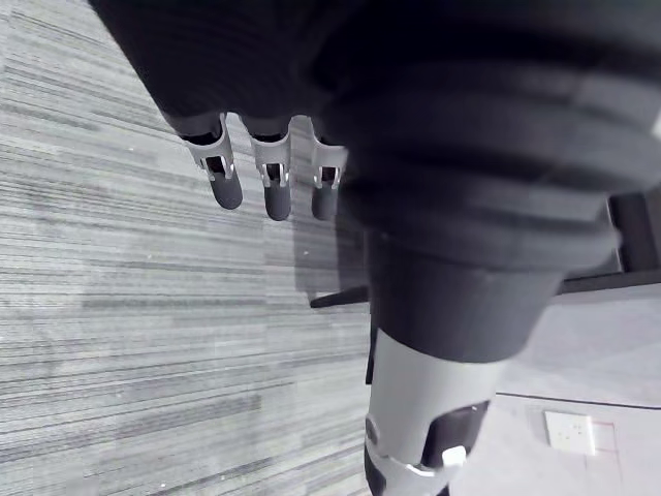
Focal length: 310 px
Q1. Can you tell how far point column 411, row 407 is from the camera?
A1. 6.8 cm

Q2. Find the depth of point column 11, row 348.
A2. 44.7 cm

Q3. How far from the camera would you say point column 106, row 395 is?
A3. 50.7 cm

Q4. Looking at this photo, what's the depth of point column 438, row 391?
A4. 6.4 cm

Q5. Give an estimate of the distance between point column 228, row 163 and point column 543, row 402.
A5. 89.9 cm

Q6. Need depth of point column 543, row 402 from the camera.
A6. 74.8 cm

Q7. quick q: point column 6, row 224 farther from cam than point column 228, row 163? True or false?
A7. True

